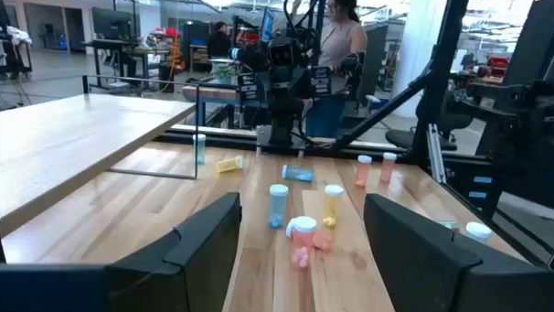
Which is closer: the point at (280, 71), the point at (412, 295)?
The point at (412, 295).
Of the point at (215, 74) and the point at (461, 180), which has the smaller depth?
The point at (461, 180).
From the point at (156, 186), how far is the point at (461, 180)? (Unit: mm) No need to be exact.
Around 726 millimeters.
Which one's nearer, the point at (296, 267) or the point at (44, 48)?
The point at (296, 267).
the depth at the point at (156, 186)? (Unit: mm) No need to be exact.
Around 527 millimeters.
